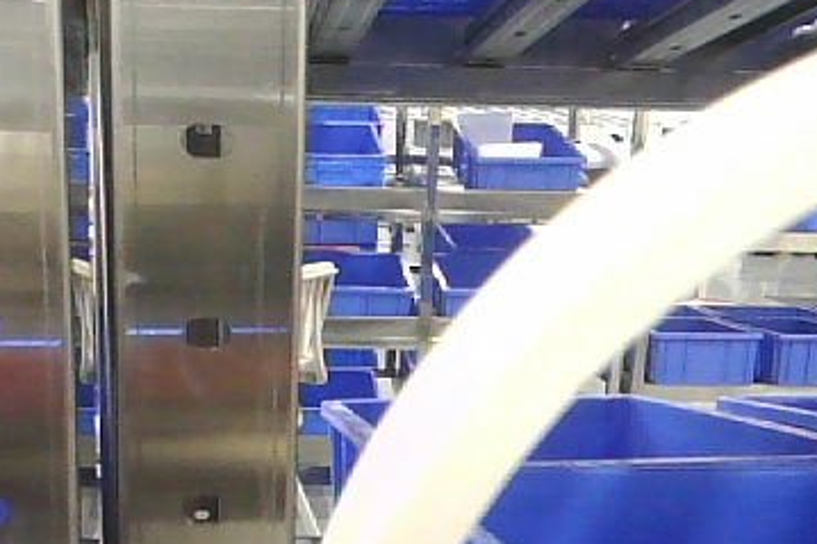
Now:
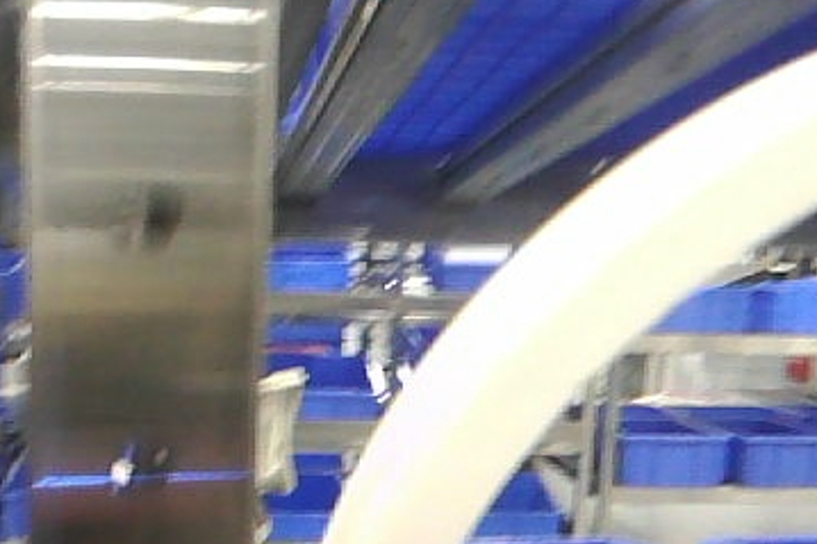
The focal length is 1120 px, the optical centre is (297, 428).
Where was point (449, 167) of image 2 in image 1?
[477, 21]
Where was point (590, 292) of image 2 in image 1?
moved
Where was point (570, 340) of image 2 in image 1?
moved
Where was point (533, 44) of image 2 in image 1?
out of view
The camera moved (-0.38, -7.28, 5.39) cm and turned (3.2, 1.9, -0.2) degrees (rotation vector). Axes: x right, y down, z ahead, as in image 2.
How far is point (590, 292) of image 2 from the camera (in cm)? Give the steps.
In image 1: it moved, so can't triangulate
Depth by eye ≈ 9.4 cm
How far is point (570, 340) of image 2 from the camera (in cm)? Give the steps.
In image 1: it moved, so can't triangulate
Depth by eye ≈ 9.5 cm
